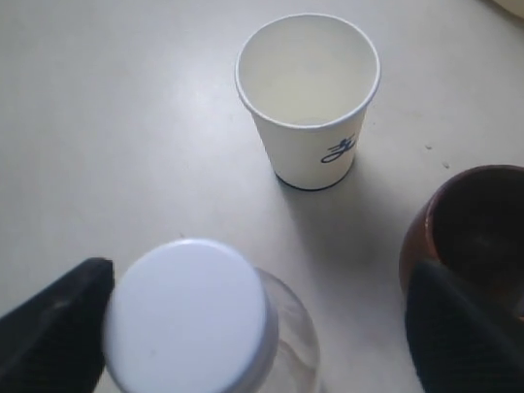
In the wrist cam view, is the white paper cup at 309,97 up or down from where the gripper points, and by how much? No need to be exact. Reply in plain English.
Offset is 5 mm up.
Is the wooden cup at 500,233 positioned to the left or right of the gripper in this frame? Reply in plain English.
My answer: right.
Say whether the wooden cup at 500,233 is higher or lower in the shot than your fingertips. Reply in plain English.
In the shot, the wooden cup at 500,233 appears higher than the fingertips.
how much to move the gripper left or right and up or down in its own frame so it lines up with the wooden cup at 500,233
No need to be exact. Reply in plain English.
The gripper should go 116 mm right and 41 mm down.
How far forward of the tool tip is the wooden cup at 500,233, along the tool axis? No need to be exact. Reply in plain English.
Approx. 105 mm.
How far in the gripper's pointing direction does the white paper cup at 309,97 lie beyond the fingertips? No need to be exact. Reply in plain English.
About 204 mm, forward only.
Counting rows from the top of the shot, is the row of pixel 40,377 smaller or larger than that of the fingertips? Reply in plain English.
The row number is larger for pixel 40,377.
